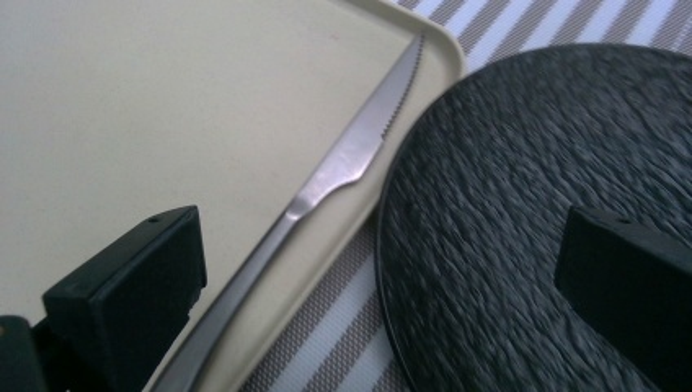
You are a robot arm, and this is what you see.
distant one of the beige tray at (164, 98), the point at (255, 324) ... beige tray at (164, 98)
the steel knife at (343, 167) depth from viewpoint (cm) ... 18.4
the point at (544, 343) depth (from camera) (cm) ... 13.9
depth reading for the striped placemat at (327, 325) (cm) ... 15.9
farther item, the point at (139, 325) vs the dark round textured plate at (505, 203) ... dark round textured plate at (505, 203)
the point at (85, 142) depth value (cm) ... 20.0
